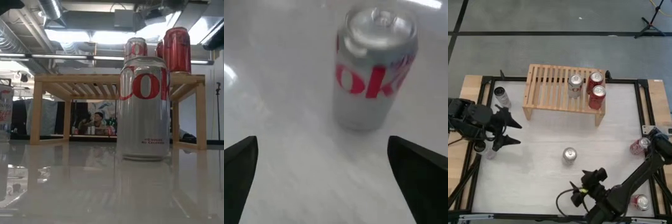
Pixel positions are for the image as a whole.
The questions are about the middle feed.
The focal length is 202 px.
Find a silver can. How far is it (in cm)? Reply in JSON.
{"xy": [372, 68], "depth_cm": 15.6}
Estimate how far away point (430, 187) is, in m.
0.076
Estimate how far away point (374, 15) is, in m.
0.159
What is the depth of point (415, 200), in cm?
8.5
